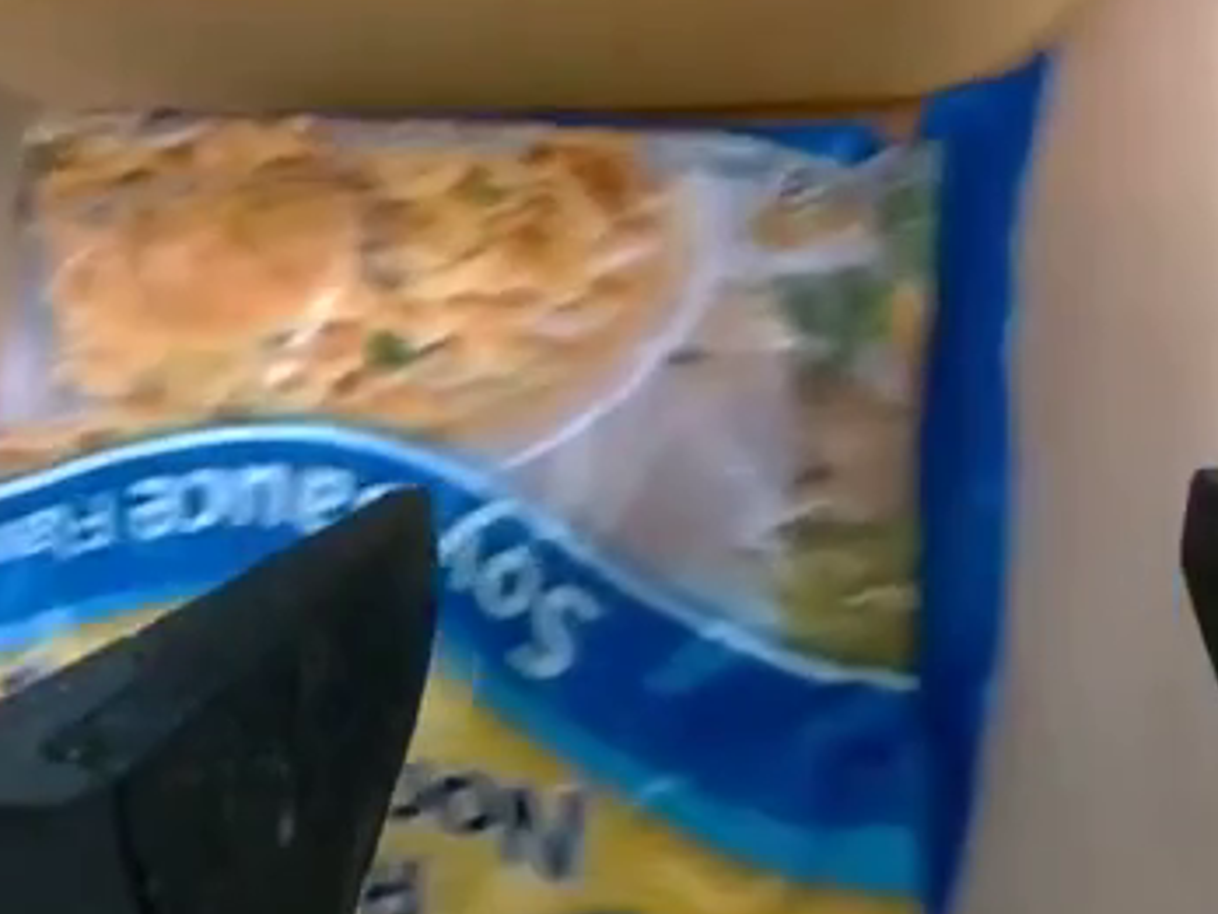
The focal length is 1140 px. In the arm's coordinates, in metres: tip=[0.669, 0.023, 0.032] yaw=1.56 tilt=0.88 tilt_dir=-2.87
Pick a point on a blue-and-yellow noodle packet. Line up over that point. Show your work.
Blue-and-yellow noodle packet: pixel (638, 334)
Going straight down, the gripper lands at: (808, 559)
Offset right in the image ≈ -0.015 m
Offset up in the image ≈ 0.023 m
Image right, in the arm's axes = (cos(yaw), sin(yaw)) = (cos(1.56), sin(1.56)) = (0.011, 1.000)
Image up, in the arm's axes = (-sin(yaw), cos(yaw)) = (-1.000, 0.011)
Move = offset right × image right + offset up × image up = -0.015 × (0.011, 1.000) + 0.023 × (-1.000, 0.011) = (-0.023, -0.015) m
Target = tip + move = (0.669, 0.023) + (-0.023, -0.015) = (0.646, 0.008) m
Distance to move = √((-0.023)² + (-0.015)²) = 0.027 m
Lined up before the move (within 0.02 m)? 0.027 ≥ 0.02, so no
